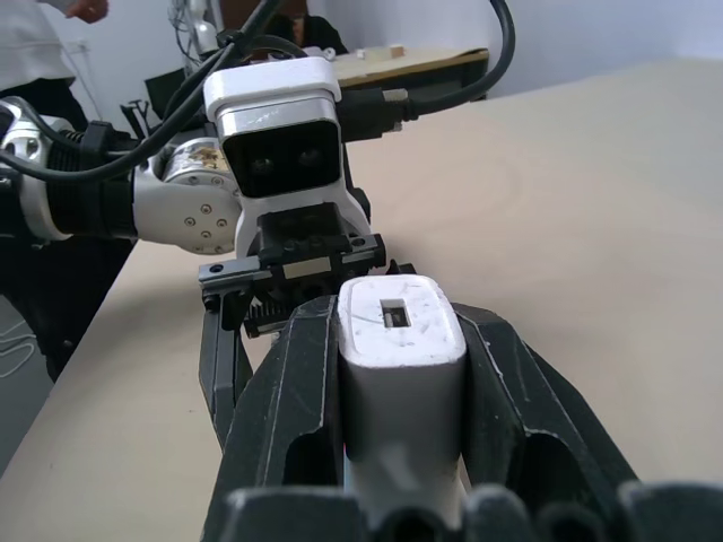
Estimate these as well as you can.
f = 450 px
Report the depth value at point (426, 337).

0.077 metres

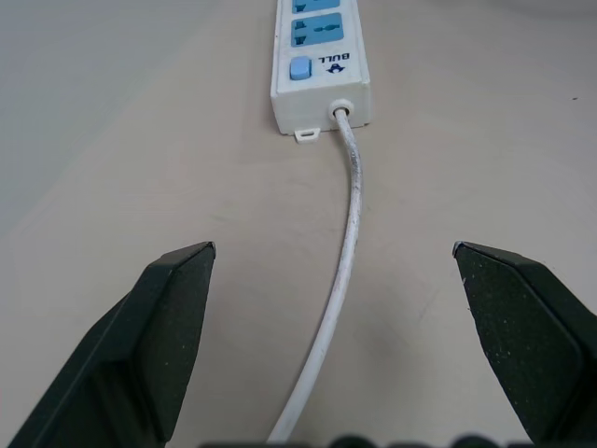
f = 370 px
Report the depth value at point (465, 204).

0.187 metres

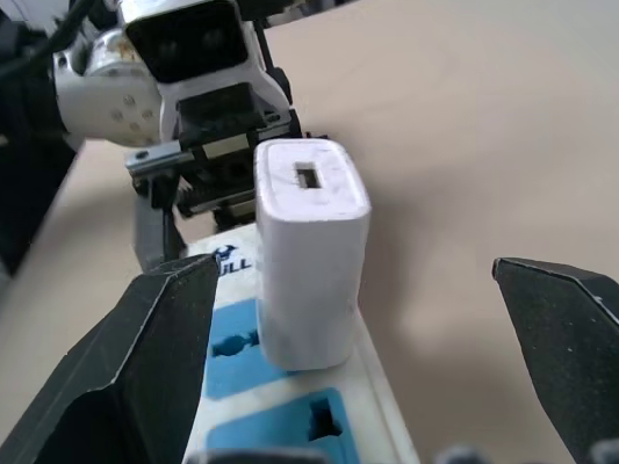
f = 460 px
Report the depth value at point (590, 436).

0.072 metres

